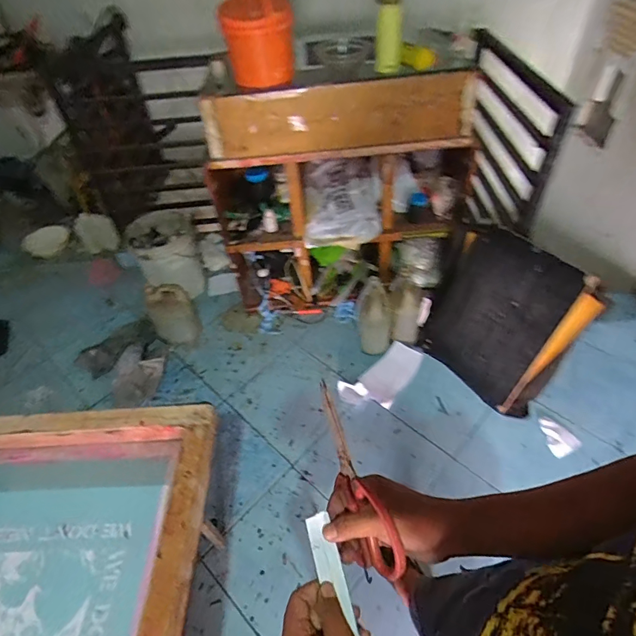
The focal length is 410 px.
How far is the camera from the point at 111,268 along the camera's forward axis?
2.178 metres

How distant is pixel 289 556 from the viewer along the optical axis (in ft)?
4.133

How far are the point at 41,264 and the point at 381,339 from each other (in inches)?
75.51

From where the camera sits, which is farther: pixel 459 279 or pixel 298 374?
pixel 298 374

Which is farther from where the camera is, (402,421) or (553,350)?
(402,421)

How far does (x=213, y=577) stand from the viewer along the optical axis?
123.9 cm

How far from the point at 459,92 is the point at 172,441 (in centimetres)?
124.8

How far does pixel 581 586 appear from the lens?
272 mm

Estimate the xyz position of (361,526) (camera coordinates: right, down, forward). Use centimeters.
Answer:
(3.9, 18.7, 37.1)

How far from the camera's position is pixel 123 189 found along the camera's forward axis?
217.3cm

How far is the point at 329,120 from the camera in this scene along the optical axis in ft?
4.479

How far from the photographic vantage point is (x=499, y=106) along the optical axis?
1.438 m

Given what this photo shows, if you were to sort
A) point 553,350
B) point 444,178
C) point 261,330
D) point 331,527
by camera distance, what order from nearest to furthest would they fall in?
point 331,527, point 553,350, point 444,178, point 261,330

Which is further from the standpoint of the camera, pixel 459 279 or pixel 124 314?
pixel 124 314

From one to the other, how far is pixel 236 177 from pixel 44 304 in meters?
1.285

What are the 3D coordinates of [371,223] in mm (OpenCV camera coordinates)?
(208, -366, 1602)

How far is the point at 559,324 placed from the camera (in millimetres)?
1250

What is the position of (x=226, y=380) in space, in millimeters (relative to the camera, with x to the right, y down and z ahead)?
(-380, 258, 1714)

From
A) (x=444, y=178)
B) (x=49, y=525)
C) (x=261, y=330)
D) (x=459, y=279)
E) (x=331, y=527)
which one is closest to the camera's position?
(x=331, y=527)

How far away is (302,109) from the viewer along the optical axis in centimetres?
133.9

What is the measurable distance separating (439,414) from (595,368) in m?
0.620

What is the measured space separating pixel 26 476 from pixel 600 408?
5.565 feet

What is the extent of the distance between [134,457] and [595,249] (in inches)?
78.16
